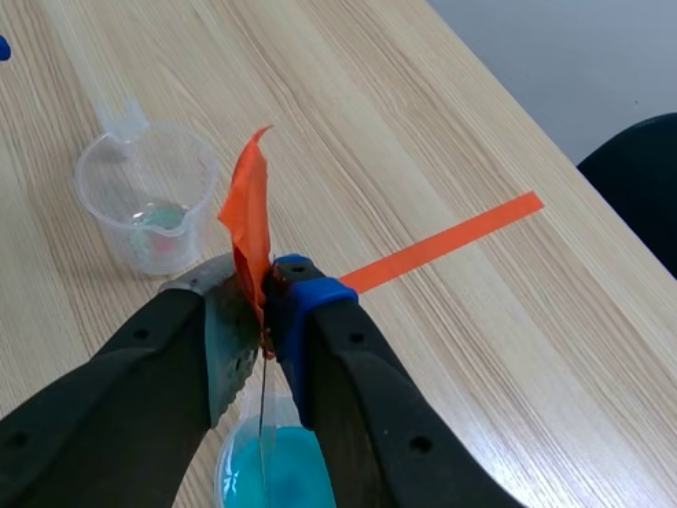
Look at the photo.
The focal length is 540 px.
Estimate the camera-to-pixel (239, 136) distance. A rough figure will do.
Looks like 498 millimetres.
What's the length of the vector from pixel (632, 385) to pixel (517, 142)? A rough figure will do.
Around 253 millimetres.
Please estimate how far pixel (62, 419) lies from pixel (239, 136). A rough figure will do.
Just about 456 millimetres.
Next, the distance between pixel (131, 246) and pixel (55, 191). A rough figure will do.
About 125 millimetres, straight-line.
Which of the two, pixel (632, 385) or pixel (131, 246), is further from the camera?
Pixel (632, 385) is more distant.
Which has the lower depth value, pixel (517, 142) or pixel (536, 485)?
Pixel (536, 485) is nearer.
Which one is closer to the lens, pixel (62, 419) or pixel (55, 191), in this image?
I'd say pixel (62, 419).
